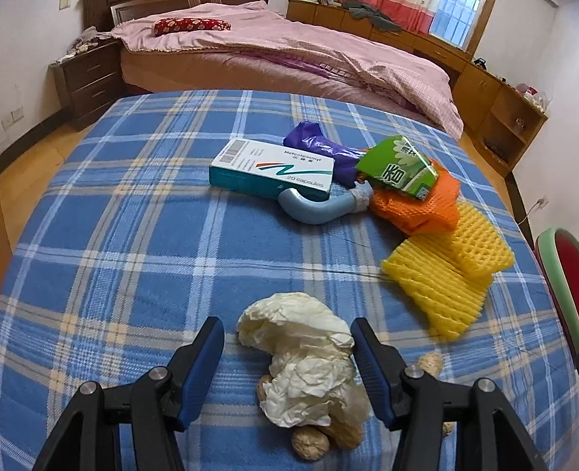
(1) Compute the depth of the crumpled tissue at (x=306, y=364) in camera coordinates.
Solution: approximately 9.4 centimetres
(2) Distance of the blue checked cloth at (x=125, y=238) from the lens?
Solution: approximately 15.1 centimetres
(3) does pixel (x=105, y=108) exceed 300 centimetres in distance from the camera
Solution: no
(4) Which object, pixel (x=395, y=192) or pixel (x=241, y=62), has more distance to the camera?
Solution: pixel (x=241, y=62)
